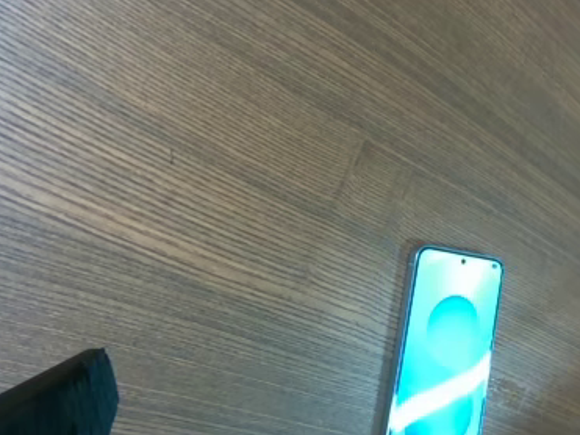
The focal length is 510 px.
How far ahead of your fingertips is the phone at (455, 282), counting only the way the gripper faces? roughly 7in
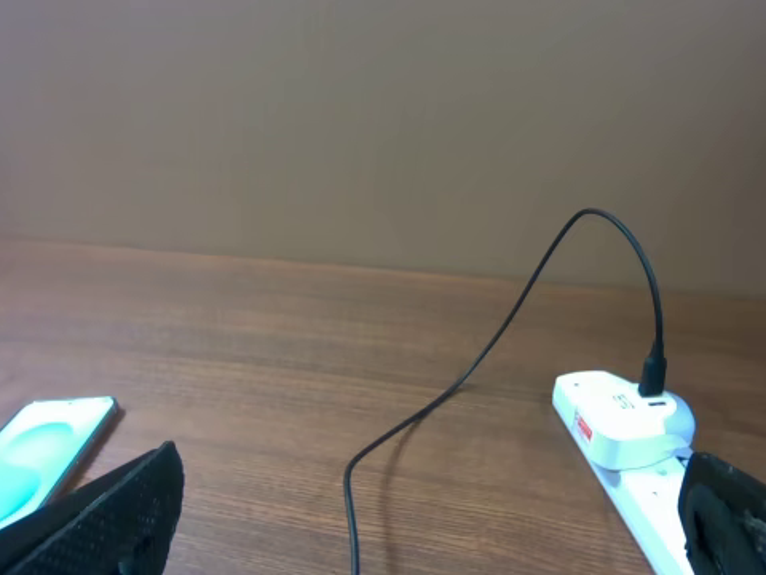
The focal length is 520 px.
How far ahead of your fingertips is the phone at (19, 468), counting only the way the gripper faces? roughly 7in
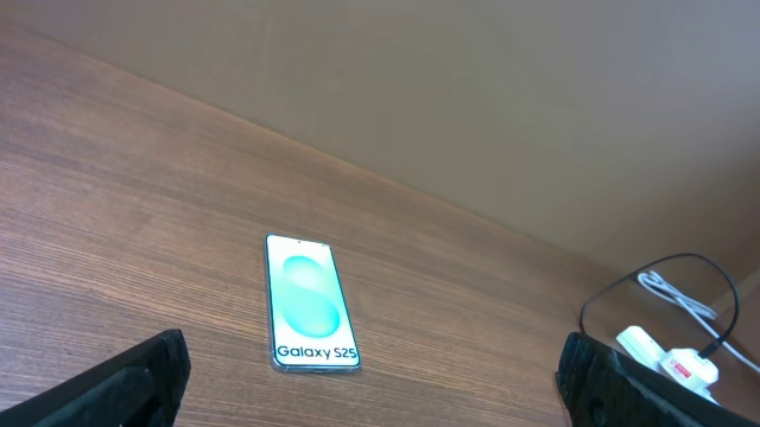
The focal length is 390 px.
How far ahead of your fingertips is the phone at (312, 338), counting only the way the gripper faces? roughly 6in
